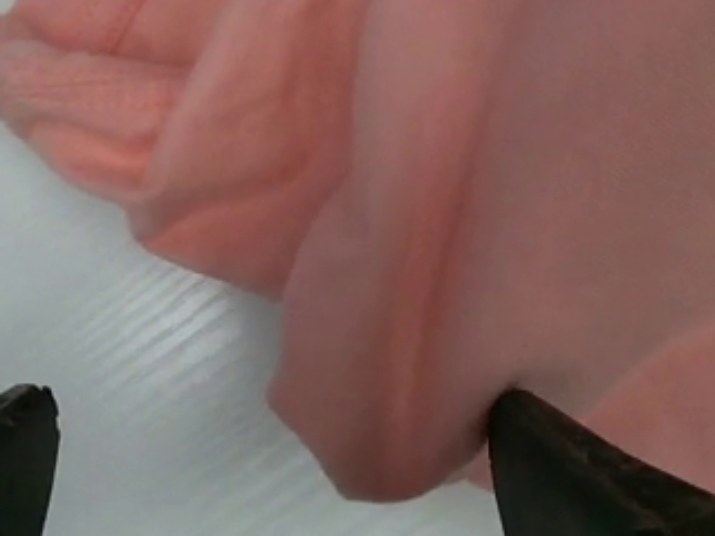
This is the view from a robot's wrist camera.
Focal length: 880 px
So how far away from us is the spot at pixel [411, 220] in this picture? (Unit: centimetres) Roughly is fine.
The depth is 14 cm.
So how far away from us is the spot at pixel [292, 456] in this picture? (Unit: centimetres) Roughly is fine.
The depth is 21 cm.
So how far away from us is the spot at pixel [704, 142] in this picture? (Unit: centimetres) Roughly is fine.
The depth is 16 cm.
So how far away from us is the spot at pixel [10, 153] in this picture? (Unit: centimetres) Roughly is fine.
The depth is 21 cm.
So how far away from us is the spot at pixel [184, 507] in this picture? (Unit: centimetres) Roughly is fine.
The depth is 22 cm.
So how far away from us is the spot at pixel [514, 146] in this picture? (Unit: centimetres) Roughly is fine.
The depth is 15 cm.
